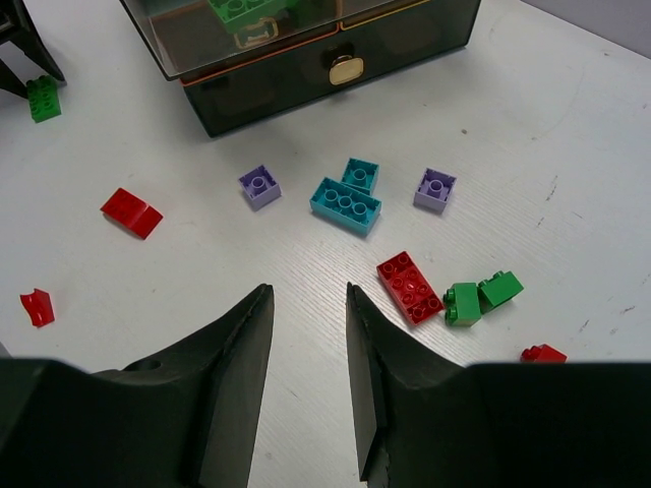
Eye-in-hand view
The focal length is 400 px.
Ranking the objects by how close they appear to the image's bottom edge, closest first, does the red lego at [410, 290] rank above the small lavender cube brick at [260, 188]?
yes
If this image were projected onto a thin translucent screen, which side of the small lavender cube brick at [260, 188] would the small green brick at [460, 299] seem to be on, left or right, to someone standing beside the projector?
right
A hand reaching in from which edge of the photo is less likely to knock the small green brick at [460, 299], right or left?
left
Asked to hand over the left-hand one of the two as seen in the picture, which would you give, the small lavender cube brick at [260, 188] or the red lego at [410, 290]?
the small lavender cube brick
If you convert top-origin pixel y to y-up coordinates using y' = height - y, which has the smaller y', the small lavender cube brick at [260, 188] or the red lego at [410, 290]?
the red lego
